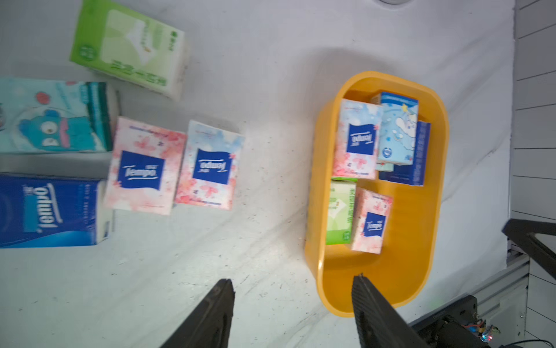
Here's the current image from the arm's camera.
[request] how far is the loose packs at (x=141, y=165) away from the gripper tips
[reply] approximately 5.9 inches
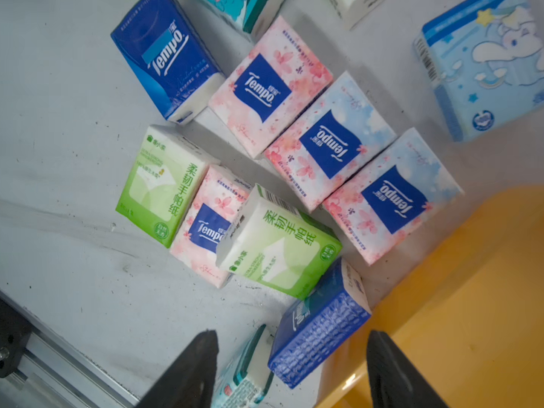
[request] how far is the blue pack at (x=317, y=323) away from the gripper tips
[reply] approximately 2.7 inches
